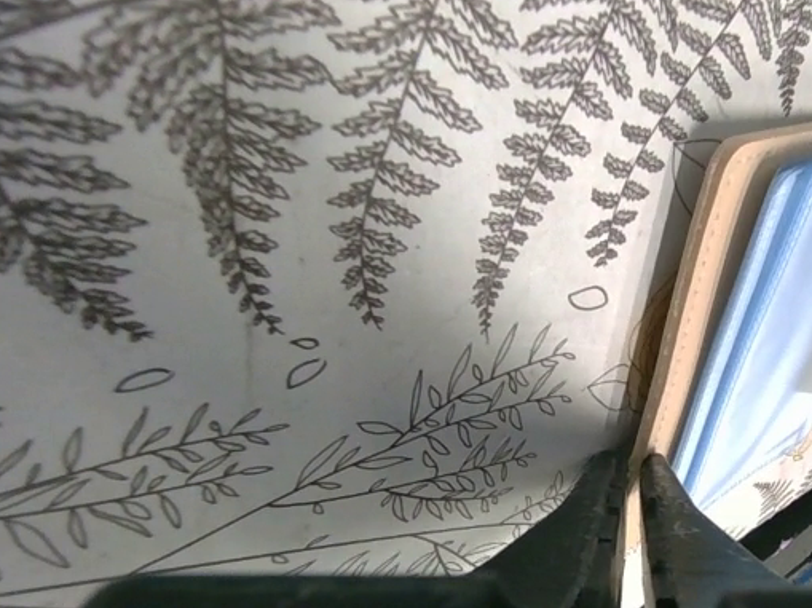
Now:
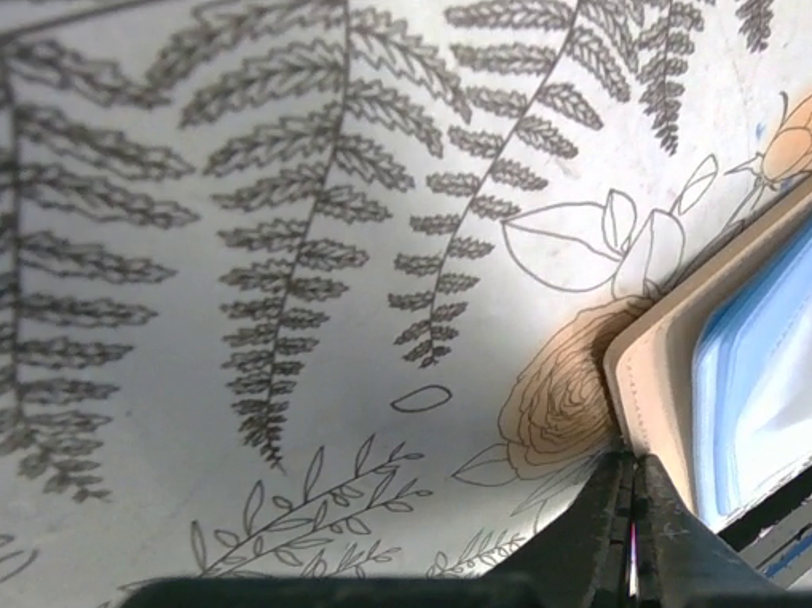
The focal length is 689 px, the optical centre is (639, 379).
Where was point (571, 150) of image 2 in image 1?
[728, 93]
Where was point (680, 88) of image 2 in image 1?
[801, 58]
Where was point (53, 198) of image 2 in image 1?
[439, 45]
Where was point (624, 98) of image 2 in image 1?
[767, 57]
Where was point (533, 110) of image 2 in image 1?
[712, 52]
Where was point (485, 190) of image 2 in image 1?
[671, 112]
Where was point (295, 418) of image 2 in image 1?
[509, 288]
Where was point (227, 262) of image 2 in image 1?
[512, 127]
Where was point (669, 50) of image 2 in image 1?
[800, 24]
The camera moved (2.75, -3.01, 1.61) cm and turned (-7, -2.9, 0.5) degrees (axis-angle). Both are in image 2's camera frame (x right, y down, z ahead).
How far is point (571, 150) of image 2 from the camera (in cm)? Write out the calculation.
Same point in image 1: (728, 93)
Lens distortion: small
Corrected for the turn = (728, 93) rotated by (7, 2.9, -0.5) degrees = (767, -15)
Parallax in x = 767 - 571 = 196 px
Pixels from centre = 767 - 639 = 128 px
Depth = (focal length · move right - pixels from centre · move ahead) / parallax = (689 · 2.75 - 128 · 1.61) / 196 = (1894.75 - 206.08) / 196 = 1688.67 / 196 = 8.6 cm
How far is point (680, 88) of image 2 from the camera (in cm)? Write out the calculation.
Same point in image 1: (801, 58)
Lens distortion: small
Corrected for the turn = (801, 58) rotated by (7, 2.9, -0.5) degrees = (848, -58)
Parallax in x = 848 - 680 = 168 px
Pixels from centre = 848 - 639 = 209 px
Depth = (focal length · move right - pixels from centre · move ahead) / parallax = (689 · 2.75 - 209 · 1.61) / 168 = (1894.75 - 336.49) / 168 = 1558.26 / 168 = 9.3 cm
